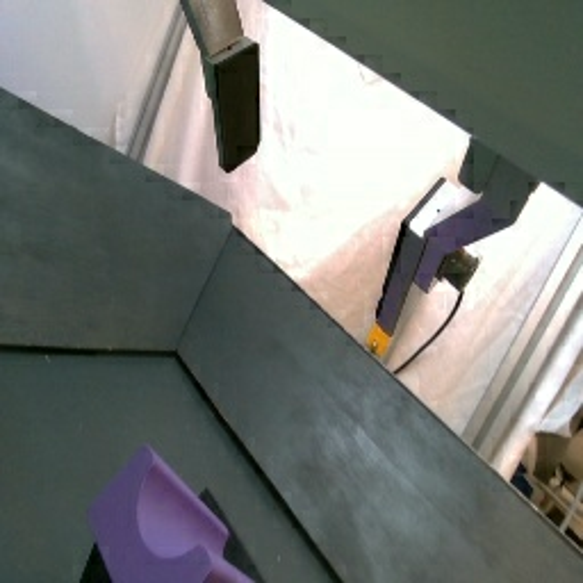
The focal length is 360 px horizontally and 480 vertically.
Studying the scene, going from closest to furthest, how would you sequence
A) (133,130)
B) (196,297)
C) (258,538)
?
(258,538)
(196,297)
(133,130)

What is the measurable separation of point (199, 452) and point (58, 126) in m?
0.333

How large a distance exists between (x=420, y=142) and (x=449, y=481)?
394mm

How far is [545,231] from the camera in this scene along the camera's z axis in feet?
1.646

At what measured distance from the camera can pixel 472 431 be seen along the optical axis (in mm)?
498

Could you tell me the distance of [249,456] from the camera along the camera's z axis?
0.447 m

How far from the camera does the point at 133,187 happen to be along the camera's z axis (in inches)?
19.53

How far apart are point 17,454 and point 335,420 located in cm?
33.5

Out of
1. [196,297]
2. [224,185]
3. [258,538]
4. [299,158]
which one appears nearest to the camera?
[258,538]

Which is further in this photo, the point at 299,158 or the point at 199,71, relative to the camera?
the point at 199,71

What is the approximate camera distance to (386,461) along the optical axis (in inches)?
17.11

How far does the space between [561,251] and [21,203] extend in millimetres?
673

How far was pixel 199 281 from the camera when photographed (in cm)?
58.2

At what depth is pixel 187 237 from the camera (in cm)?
57.1

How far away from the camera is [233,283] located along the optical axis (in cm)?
59.3

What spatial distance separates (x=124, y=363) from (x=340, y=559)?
31.0 centimetres

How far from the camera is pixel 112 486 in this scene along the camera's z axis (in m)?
0.173

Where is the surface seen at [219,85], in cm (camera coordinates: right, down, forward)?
(-2.4, -5.8, 13.2)

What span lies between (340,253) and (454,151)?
0.217 m

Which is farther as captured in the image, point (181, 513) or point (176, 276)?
point (176, 276)

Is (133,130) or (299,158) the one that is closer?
(299,158)

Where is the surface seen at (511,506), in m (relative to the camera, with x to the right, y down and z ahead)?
(0.260, 0.183, 0.404)

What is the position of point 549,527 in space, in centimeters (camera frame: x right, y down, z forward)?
(29.5, 19.4, 39.3)
